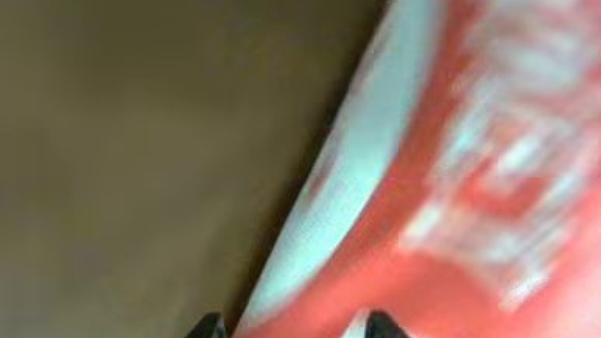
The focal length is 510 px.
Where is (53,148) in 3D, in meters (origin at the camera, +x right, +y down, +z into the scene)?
(-0.060, -0.005, 0.122)

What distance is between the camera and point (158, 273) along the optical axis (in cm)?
13.6

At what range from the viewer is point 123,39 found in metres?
0.13

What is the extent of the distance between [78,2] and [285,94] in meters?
0.06

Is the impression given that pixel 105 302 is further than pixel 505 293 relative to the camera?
No

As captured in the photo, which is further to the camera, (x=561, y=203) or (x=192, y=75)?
(x=561, y=203)

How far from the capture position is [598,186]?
18.2 centimetres

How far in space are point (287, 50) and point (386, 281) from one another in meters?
0.07

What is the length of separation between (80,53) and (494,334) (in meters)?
0.15

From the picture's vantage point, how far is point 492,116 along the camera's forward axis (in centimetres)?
15.8

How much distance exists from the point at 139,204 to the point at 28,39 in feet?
0.16

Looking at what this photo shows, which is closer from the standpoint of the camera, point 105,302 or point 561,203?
point 105,302

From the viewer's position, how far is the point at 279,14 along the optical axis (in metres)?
0.14

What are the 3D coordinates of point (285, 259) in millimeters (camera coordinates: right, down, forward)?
(-4, 26, 146)

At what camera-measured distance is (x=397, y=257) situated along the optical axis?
0.15m

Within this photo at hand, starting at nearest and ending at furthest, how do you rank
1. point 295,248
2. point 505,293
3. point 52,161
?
point 52,161
point 295,248
point 505,293

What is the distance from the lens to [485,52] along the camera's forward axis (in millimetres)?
154

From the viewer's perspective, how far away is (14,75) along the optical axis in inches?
4.62

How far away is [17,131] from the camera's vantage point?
0.12m

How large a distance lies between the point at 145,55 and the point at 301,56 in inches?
1.72

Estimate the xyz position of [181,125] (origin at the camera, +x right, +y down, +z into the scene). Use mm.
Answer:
(-32, -12, 135)

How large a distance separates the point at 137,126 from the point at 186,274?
0.04m

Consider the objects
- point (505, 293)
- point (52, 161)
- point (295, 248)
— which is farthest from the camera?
point (505, 293)
